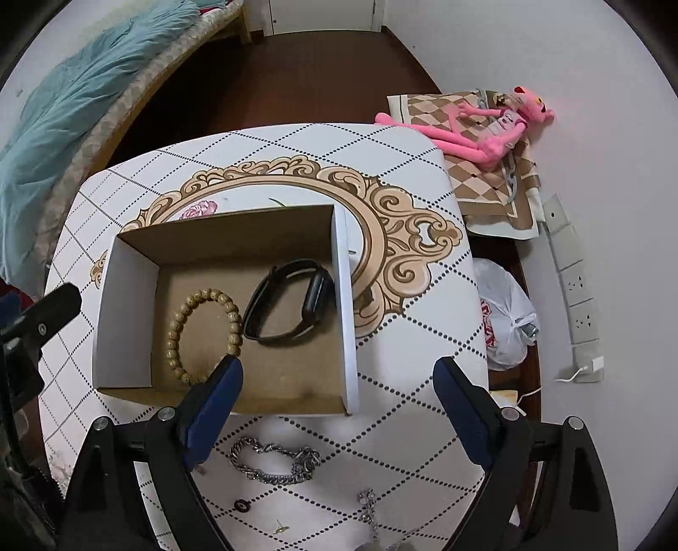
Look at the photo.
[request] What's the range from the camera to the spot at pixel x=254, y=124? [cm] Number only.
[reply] 88.1
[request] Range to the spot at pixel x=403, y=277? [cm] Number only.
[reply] 21.6
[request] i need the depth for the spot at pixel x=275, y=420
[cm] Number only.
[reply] 17.9
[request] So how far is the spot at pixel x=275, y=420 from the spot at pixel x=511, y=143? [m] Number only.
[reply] 0.674
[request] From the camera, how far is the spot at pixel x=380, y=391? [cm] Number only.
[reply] 18.8
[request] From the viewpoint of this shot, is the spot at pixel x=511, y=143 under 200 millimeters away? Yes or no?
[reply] No.
